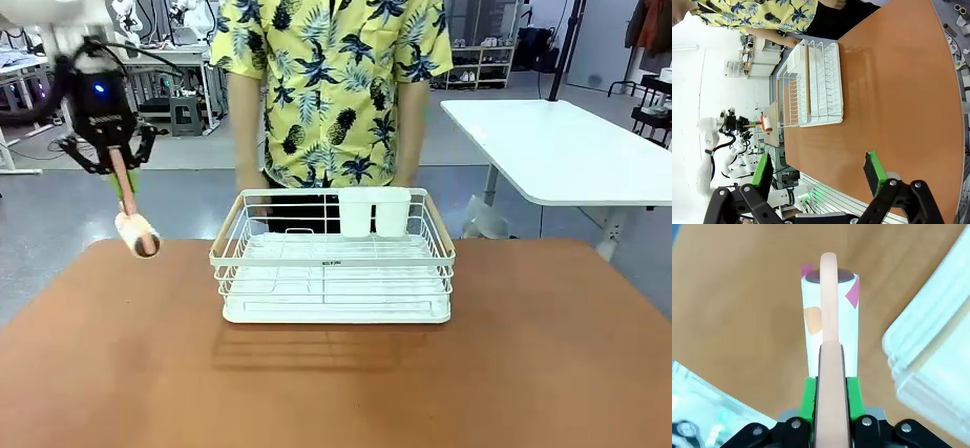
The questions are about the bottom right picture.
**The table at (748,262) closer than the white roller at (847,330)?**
No.

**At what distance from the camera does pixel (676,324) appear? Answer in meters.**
Roughly 0.409 meters.

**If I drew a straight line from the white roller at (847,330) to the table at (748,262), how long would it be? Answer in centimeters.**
Roughly 24.8 centimeters.

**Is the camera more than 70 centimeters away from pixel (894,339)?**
No.

